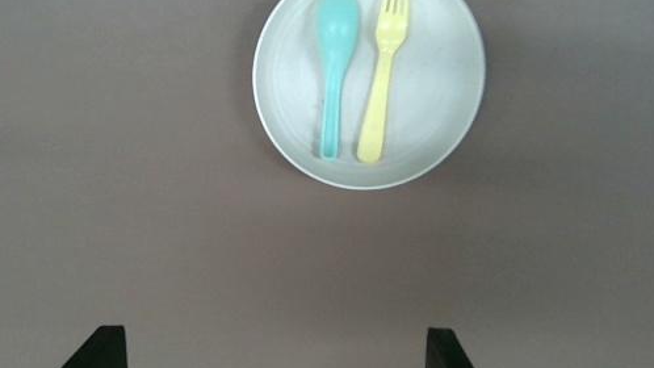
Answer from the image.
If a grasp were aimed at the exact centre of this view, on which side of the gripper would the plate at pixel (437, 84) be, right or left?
right
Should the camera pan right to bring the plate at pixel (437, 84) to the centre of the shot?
yes
